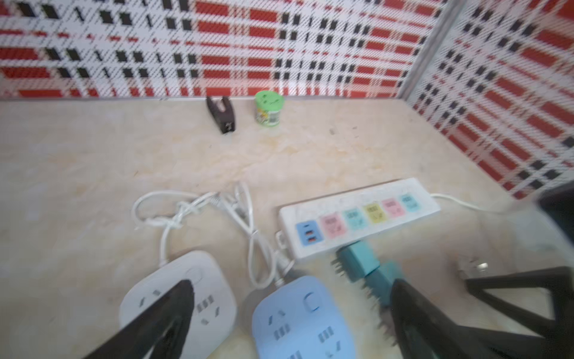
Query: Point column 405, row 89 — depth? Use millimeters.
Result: Around 768 millimeters.
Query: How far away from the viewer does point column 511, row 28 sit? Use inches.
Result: The depth is 20.0 inches.
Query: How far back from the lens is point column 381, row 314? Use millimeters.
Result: About 272 millimeters from the camera.
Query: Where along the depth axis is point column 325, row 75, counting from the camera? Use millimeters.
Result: Looks like 652 millimeters.
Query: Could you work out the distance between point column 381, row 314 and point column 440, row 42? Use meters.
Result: Close to 0.780 meters.
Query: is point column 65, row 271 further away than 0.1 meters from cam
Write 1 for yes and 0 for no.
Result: 1
